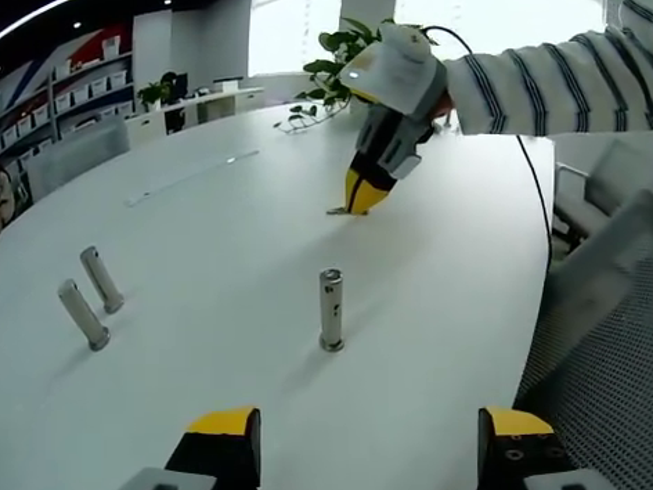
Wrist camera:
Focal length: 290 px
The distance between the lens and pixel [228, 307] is 23.4 cm.
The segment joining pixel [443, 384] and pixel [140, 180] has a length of 65.0 cm.
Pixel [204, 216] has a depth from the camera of 36.9 cm.
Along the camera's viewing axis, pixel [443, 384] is 17.0 cm out.
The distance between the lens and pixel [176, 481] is 5.1 cm.
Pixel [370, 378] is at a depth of 17.7 cm.
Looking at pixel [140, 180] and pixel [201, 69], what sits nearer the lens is pixel [140, 180].
